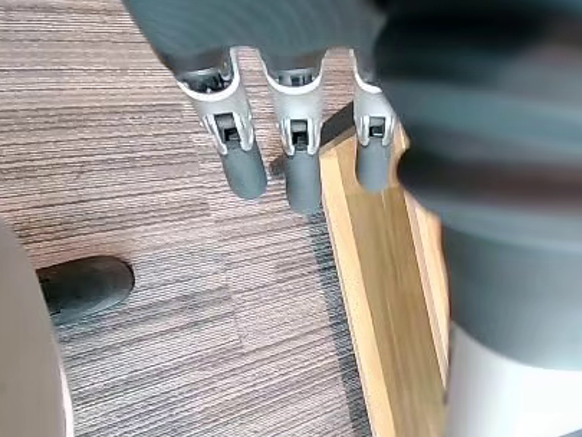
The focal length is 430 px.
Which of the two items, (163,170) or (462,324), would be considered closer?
(462,324)

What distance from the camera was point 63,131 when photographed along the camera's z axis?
1.761ft

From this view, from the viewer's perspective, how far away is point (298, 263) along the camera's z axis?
2.114 feet

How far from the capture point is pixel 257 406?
591 millimetres

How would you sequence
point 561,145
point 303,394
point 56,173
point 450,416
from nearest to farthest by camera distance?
point 561,145
point 450,416
point 56,173
point 303,394

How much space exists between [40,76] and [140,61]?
0.366ft

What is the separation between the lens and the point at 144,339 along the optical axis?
21.45 inches

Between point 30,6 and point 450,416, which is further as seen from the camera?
point 30,6

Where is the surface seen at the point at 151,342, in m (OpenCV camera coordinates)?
(-0.175, 0.158, 0.547)

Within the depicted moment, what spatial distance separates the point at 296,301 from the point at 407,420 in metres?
0.23

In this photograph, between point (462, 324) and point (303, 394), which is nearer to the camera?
point (462, 324)

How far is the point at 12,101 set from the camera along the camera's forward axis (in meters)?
0.52

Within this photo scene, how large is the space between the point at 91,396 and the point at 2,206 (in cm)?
23.4

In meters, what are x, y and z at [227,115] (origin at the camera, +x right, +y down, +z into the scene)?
(-0.019, -0.032, 0.143)

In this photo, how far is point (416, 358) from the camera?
57.1 centimetres

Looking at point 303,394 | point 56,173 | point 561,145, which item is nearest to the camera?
point 561,145

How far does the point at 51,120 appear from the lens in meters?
0.53

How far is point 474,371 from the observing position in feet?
0.20

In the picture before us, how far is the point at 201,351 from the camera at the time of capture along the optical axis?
57.1 cm

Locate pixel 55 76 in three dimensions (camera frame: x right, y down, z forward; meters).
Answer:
(-0.267, -0.158, 0.540)

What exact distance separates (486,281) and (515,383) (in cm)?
1.6

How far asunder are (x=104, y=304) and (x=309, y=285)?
0.915 ft

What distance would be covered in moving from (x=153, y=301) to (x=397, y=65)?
54.8cm
